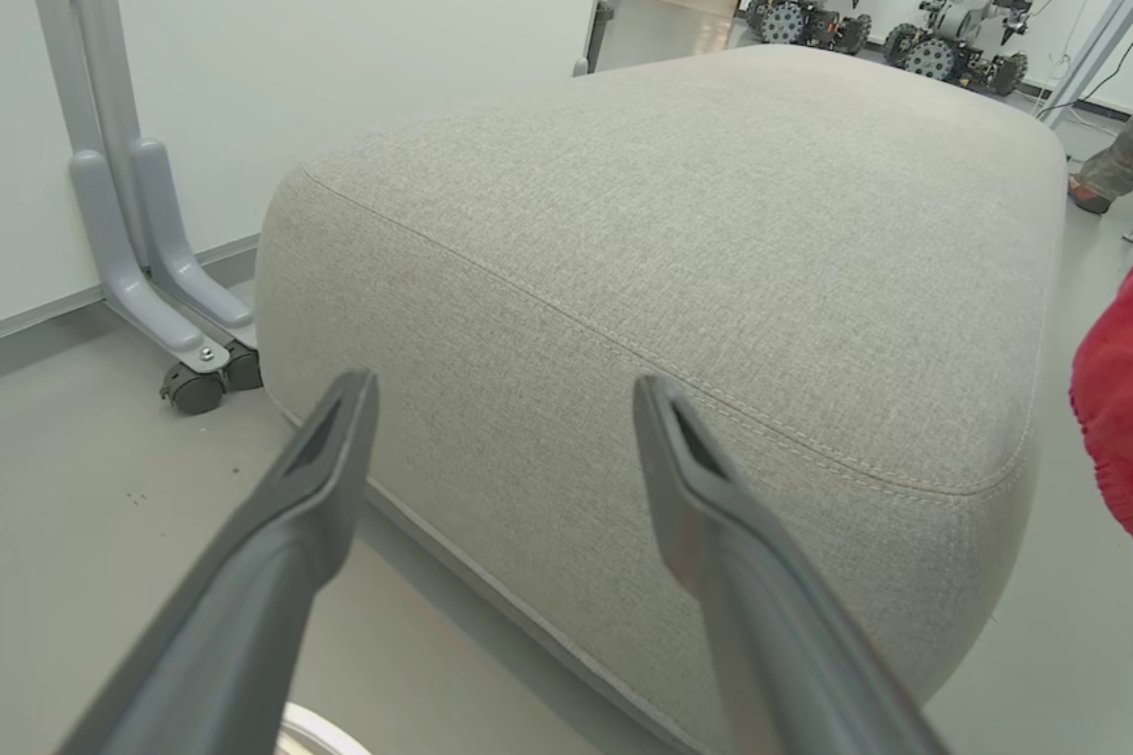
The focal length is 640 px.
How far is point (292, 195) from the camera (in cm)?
48.8
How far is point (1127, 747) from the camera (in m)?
0.527
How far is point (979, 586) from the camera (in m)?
0.303
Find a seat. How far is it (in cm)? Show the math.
Location: (695, 196)
Opposite edges: (261, 351), (1034, 435)
Size in pixels = √((1034 - 261)² + (435 - 351)²) = 778 px
Physical size ≈ 53.0 cm
Depth = focal length × physical size / size in pixels = 640 × 53.0 / 778 = 43.6 cm
